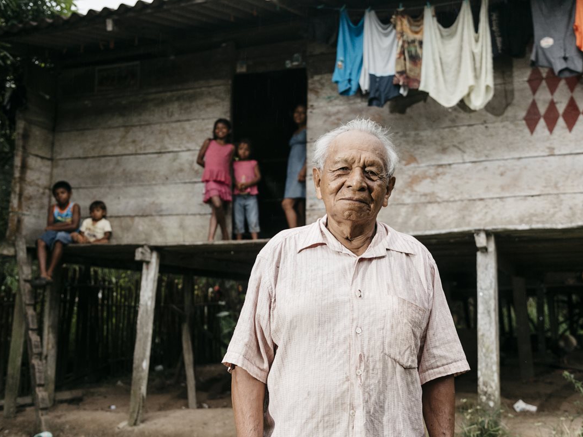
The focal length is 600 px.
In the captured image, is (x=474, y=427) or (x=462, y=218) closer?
(x=474, y=427)

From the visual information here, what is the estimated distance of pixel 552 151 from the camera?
18.8 feet

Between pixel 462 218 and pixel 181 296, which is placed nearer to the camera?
pixel 462 218

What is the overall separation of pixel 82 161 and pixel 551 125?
5.56m

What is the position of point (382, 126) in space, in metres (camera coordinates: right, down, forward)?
(0.96, -0.97, 6.33)

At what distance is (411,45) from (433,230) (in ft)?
5.90

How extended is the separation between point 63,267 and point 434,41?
6247 millimetres

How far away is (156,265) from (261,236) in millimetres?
3408

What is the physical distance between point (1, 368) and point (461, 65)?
24.8 feet

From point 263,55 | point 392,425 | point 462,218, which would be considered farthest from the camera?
point 263,55

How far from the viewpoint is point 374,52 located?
587 centimetres

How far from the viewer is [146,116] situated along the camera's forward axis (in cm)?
755

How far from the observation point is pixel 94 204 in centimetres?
747

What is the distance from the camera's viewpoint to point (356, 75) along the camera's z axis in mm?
5898

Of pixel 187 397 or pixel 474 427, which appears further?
pixel 187 397

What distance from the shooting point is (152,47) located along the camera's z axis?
24.6ft

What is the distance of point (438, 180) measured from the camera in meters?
6.09

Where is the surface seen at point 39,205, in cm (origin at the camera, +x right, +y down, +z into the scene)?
(-321, -16, 769)

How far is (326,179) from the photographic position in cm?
202

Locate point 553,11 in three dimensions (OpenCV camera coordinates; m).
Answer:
(2.39, -1.88, 5.46)

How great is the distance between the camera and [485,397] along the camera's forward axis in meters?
5.41

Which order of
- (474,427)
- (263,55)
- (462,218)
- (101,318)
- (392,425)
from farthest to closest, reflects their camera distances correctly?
1. (101,318)
2. (263,55)
3. (462,218)
4. (474,427)
5. (392,425)

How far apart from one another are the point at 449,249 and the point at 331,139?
4.91 meters
